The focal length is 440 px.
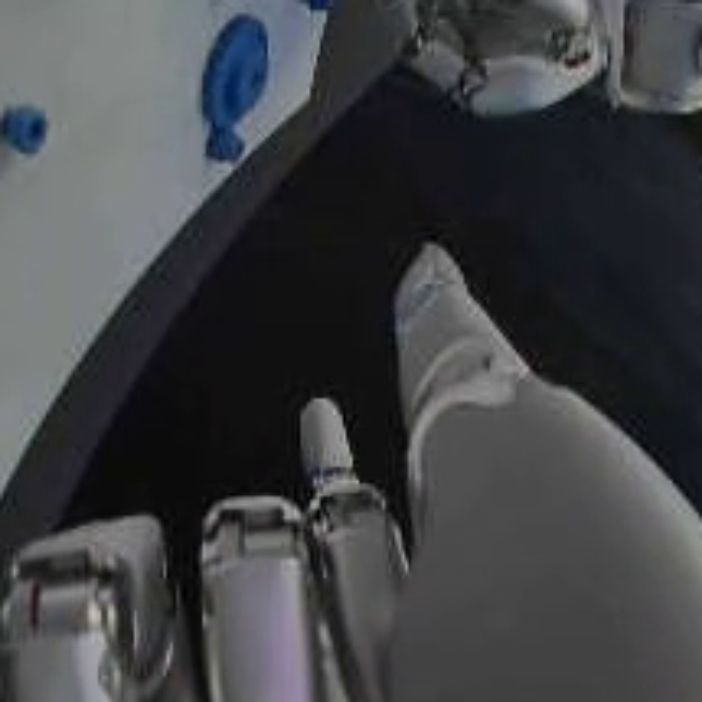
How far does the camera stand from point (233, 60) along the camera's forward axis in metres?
0.26

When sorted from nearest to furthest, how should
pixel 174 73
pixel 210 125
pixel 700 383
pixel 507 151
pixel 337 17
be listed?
1. pixel 174 73
2. pixel 210 125
3. pixel 337 17
4. pixel 700 383
5. pixel 507 151

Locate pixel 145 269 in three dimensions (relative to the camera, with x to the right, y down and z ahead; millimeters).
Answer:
(-142, -49, 295)

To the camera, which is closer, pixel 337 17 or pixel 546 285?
pixel 337 17

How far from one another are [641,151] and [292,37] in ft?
6.80

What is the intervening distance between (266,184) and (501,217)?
86.9 cm

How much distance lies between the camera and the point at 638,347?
3.425ft

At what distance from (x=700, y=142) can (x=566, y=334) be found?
7.593 feet

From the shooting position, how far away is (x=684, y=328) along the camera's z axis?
116.2 cm

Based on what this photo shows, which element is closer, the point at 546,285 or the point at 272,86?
the point at 272,86

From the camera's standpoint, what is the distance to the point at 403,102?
1343mm

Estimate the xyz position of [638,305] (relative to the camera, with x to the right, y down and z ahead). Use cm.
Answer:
(84.8, -14.9, 114.2)

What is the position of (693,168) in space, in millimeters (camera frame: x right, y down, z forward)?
(1843, -956, 1952)

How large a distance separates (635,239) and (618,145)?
60.9 cm

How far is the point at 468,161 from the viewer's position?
4.131 feet

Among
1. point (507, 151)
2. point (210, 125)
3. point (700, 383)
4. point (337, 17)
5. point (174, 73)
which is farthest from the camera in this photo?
point (507, 151)

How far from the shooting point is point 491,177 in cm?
124.6

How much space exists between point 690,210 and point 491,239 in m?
1.35

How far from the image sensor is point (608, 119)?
5.977 ft

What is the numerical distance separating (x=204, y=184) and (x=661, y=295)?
1.41 m

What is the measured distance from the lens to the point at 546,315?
101.1 centimetres

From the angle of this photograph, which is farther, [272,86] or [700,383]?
[700,383]

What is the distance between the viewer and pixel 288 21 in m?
0.32
